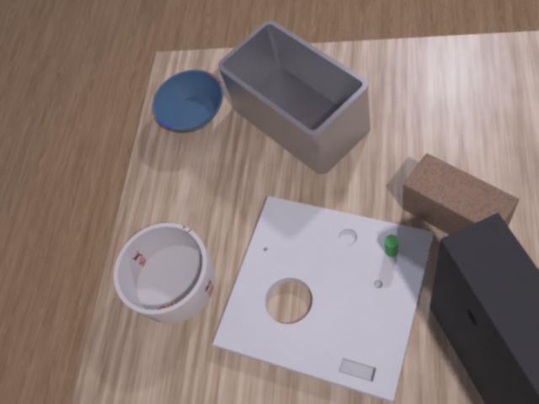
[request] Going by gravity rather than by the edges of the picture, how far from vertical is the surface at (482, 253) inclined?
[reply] 90°
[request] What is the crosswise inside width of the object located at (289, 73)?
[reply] 7.0 centimetres
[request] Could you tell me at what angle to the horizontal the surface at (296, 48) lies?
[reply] 90°
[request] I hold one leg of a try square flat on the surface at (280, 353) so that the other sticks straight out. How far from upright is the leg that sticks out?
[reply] 0°
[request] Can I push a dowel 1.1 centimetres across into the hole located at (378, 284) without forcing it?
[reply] No
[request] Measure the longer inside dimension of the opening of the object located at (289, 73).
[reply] 13.1 centimetres
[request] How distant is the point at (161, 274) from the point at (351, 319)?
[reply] 19.1 centimetres
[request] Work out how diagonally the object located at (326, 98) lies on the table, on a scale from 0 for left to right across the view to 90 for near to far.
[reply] 46°
